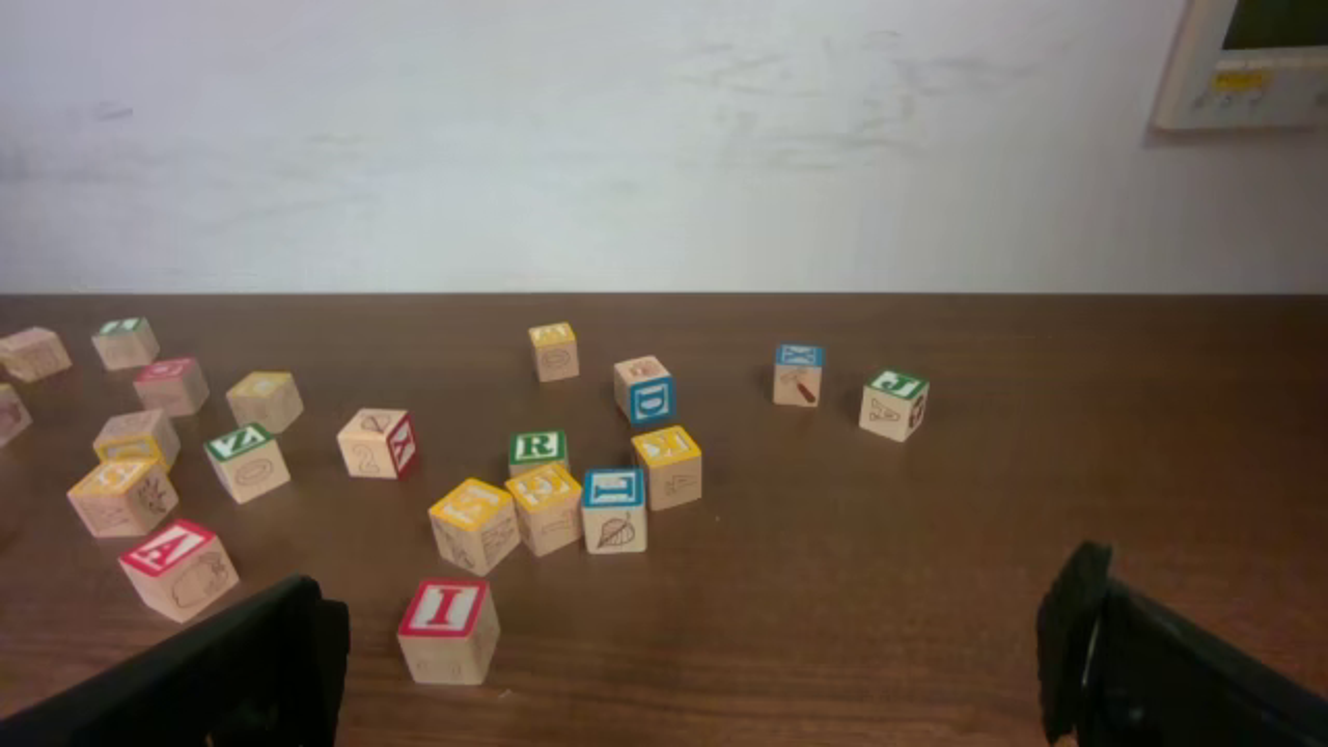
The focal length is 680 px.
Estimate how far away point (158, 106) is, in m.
0.59
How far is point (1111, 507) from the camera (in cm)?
35.7
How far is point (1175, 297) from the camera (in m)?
0.58
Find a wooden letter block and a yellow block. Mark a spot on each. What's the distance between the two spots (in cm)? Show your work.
Wooden letter block: pixel (121, 499), depth ≈ 35.3 cm
Yellow block: pixel (667, 447), depth ≈ 36.6 cm
Gap in the image plane ≈ 29.1 cm
Depth gap = 36.6 - 35.3 = 1.3 cm
Distance = sqrt(gap in the image plane^2 + depth gap^2) = sqrt(29.1^2 + 1.3^2) = 29.1 cm
